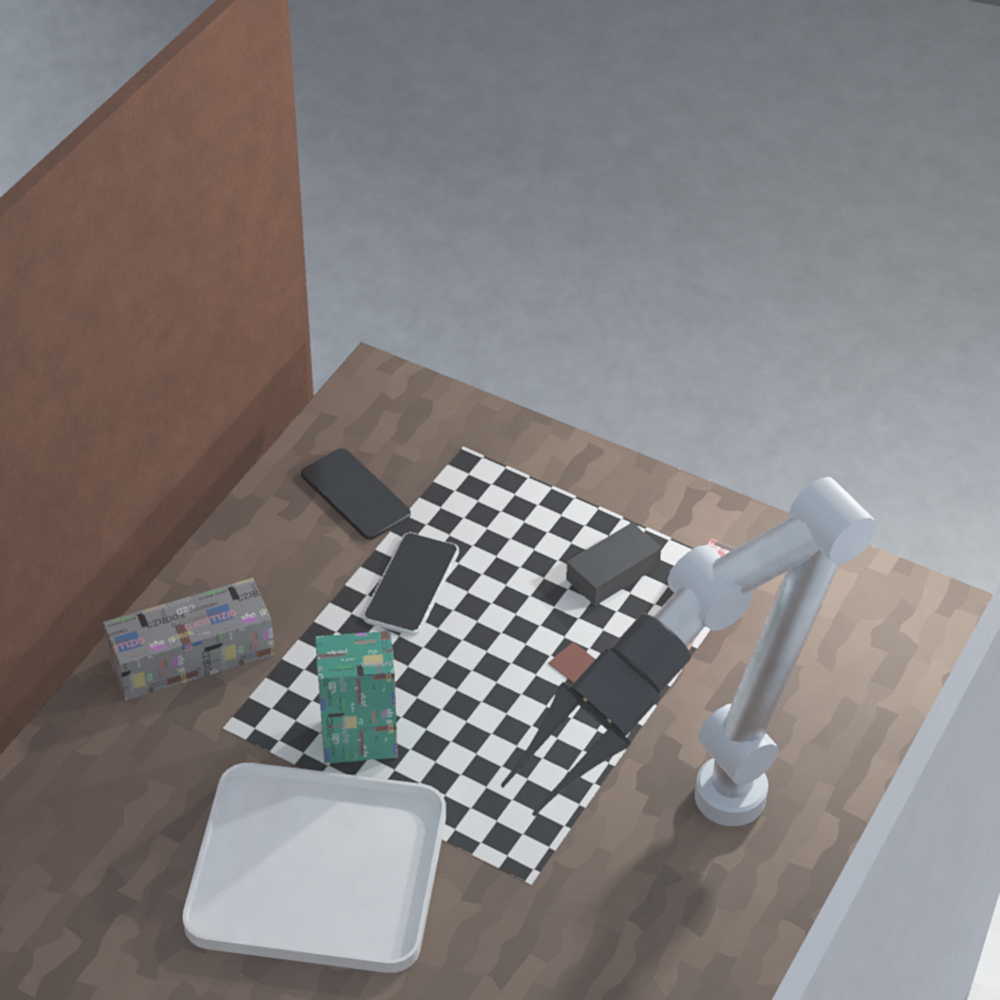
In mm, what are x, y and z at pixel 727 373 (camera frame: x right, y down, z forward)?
(431, -240, 4474)

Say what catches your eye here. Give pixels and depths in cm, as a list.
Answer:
- tray (316,868): 268.8 cm
- box (357,696): 270.6 cm

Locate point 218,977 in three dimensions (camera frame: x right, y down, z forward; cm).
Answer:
(-30.9, 52.5, 259.5)

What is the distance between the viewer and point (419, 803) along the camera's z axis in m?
2.751

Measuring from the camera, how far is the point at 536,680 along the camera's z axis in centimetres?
288.2

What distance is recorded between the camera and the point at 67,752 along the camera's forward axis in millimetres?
2801

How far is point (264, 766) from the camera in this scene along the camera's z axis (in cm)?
276.4

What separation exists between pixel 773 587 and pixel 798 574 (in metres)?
0.481

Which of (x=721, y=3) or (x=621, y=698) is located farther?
(x=721, y=3)

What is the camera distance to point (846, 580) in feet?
9.841

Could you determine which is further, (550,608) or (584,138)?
(584,138)

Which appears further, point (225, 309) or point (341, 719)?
point (225, 309)

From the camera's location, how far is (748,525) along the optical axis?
3.062 metres

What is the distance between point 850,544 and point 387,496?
2.618 feet

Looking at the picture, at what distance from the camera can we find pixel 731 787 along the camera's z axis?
2710mm

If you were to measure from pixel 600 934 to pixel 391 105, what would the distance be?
9.013ft

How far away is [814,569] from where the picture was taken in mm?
2497

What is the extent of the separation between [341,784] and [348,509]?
435mm
